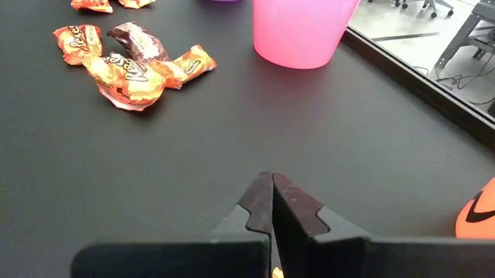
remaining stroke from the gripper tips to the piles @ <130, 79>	13.7 cm
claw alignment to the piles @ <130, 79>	left by 11.9 cm, up by 2.7 cm
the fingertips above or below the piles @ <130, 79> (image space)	below
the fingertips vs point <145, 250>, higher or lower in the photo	higher
